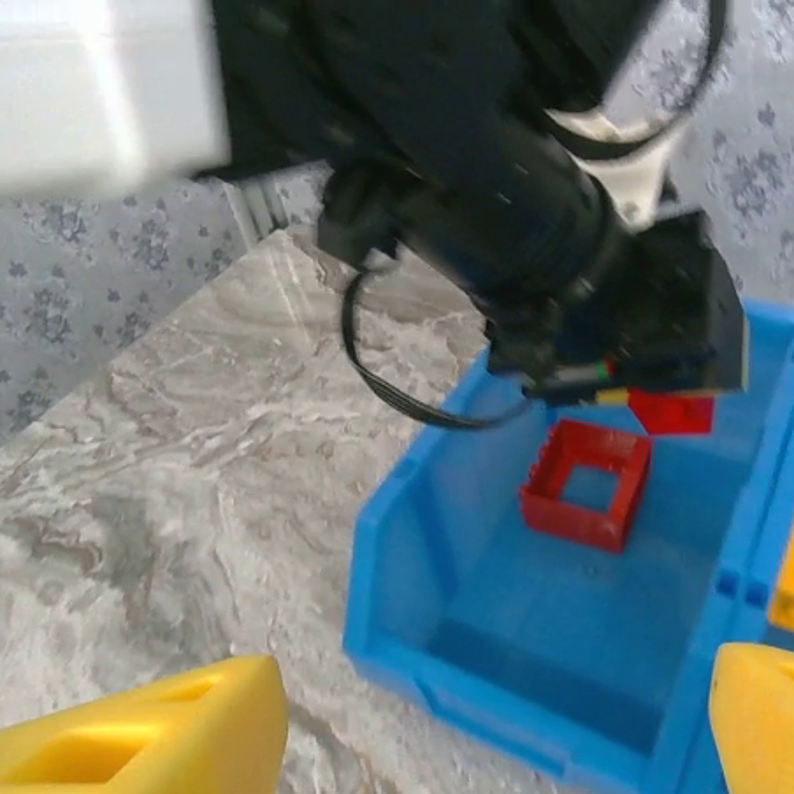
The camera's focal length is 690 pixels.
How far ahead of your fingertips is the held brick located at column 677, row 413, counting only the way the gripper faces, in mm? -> 208
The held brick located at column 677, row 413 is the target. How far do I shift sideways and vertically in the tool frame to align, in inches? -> 3.3 right, then 2.2 down
